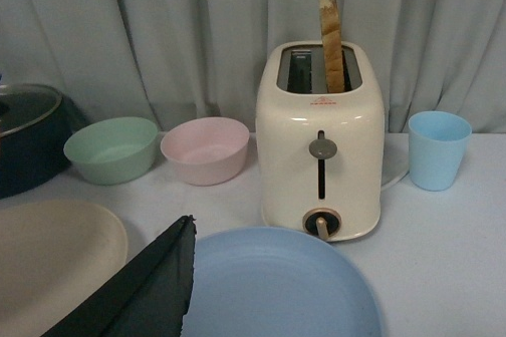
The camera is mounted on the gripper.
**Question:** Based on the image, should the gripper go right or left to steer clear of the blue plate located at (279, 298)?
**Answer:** Right

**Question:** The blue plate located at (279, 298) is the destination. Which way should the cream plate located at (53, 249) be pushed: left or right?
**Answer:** Right

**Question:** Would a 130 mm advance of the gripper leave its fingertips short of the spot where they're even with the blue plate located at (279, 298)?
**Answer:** Yes

